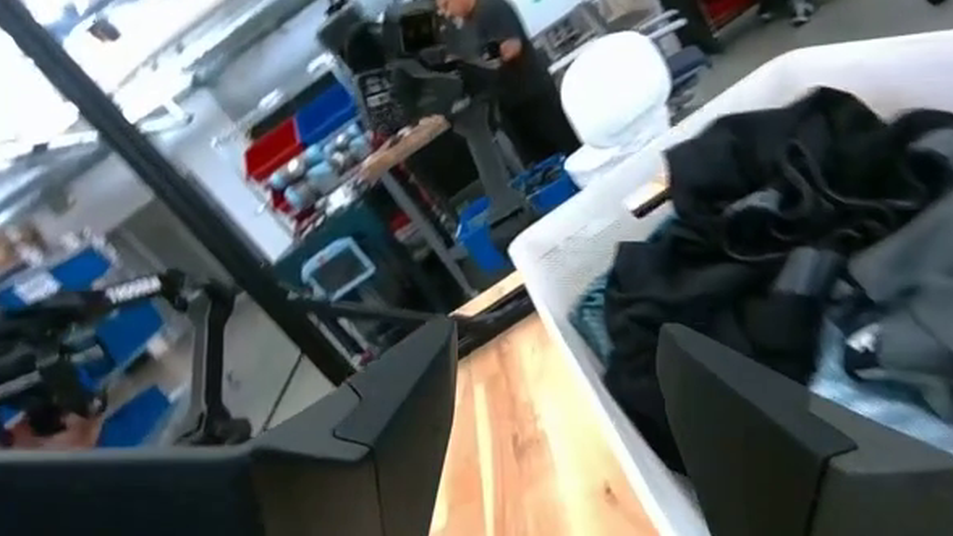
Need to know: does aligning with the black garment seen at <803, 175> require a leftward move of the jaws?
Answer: no
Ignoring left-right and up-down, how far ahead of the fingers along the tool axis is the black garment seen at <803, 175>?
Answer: Projected onto the approach axis, the distance from the fingertips to the black garment seen at <803, 175> comes to 8.2 in.
